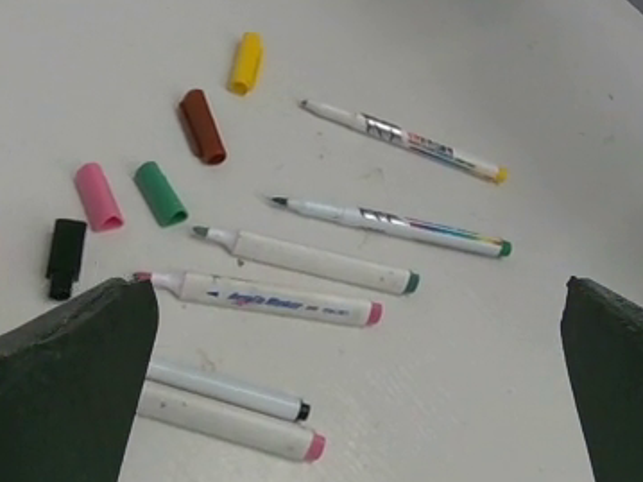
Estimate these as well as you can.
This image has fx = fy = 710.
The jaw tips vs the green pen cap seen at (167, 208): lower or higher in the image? lower
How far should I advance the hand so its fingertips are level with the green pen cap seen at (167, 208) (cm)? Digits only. 11.9
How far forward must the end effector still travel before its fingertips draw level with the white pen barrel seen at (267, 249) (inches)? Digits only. 4.4
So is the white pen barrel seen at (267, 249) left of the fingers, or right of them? left
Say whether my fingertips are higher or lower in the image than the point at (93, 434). higher
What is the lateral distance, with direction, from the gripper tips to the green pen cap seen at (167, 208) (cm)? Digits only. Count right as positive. -8.5
